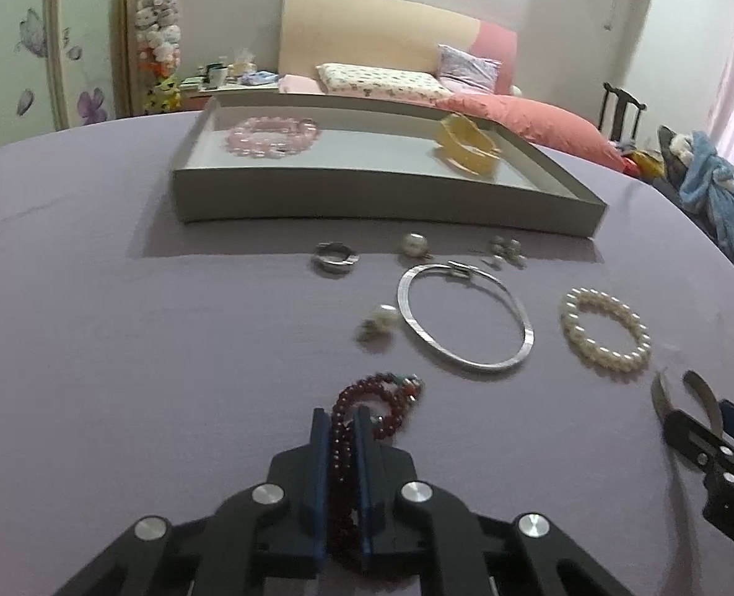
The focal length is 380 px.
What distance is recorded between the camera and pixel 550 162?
33.3 cm

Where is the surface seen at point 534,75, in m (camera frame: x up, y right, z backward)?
(1.609, 1.220, -2.199)

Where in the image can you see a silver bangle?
(467, 320)

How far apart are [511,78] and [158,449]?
274.0 centimetres

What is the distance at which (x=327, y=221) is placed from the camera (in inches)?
9.10

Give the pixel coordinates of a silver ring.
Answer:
(335, 258)

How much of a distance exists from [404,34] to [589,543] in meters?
2.401

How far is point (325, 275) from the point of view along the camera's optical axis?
0.193 metres

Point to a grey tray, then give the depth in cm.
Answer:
(386, 208), 23.6 cm

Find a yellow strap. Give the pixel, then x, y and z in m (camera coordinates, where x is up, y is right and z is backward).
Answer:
(467, 150), at (0.138, 0.094, -0.326)

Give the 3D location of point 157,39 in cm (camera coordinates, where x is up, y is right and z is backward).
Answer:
(135.9, -103.0, -139.0)

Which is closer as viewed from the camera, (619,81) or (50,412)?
(50,412)

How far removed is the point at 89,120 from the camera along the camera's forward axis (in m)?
1.236

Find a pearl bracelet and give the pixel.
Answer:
(606, 329)

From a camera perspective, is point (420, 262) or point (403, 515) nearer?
point (403, 515)

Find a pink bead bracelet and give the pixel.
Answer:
[272,137]

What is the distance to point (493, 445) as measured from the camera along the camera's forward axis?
13.4 cm

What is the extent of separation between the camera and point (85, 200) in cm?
22.2

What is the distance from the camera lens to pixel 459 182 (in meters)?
0.231

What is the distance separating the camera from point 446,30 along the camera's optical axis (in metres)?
1.863

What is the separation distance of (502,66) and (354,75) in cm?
110.0

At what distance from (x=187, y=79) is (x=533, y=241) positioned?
2101 mm

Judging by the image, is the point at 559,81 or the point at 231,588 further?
the point at 559,81
